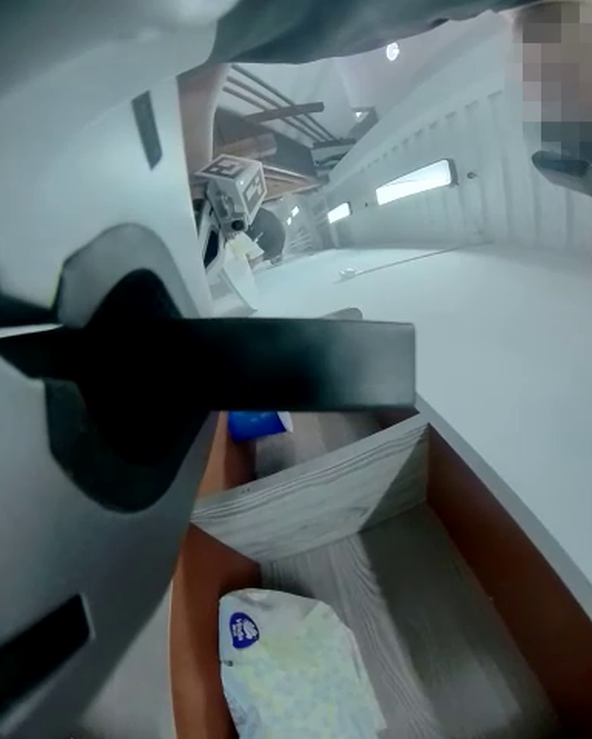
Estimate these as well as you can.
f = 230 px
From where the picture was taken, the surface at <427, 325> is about 57.7 cm away.
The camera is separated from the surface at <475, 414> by 28.4 cm.
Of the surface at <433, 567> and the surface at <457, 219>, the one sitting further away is the surface at <457, 219>.
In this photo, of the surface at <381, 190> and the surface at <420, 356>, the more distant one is the surface at <381, 190>.
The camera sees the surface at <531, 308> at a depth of 46.3 cm.
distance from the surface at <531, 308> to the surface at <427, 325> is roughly 33.4 cm
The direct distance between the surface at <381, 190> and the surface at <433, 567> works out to 308.2 cm.
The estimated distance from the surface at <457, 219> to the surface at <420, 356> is 223.7 cm.
